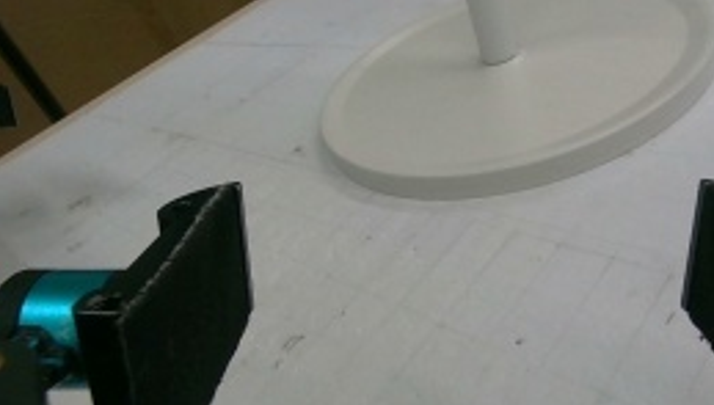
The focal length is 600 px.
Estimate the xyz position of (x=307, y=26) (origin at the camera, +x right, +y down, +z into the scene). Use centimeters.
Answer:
(-4.3, -15.5, 52.9)

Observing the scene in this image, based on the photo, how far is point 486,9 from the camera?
0.294 meters

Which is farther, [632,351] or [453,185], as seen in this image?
[453,185]

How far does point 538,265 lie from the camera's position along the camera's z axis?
0.670 feet

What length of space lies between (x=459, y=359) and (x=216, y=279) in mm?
120

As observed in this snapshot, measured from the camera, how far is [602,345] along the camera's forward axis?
0.557 ft

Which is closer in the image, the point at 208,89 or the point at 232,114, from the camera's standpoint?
the point at 232,114

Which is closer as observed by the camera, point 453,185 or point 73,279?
point 73,279

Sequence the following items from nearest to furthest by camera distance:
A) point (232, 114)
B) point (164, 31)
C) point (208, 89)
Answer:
point (232, 114)
point (208, 89)
point (164, 31)

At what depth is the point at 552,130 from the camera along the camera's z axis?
0.800 feet

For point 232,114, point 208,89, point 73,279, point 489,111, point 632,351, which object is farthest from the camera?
point 208,89

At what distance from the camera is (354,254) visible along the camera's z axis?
0.248m

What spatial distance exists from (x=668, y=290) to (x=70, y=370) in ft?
0.544

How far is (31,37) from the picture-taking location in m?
1.748

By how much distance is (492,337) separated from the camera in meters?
0.188

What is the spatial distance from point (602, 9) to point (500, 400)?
23.7cm

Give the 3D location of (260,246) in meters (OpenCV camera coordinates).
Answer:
(-0.044, 0.020, 0.280)

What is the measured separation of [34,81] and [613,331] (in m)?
1.935

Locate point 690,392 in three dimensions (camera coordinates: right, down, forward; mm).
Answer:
(87, 49, 149)

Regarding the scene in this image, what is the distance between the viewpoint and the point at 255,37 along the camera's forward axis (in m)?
0.563

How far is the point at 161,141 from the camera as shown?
43.5cm

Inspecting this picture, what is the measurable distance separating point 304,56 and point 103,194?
0.176 m

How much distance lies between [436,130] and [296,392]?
0.449ft
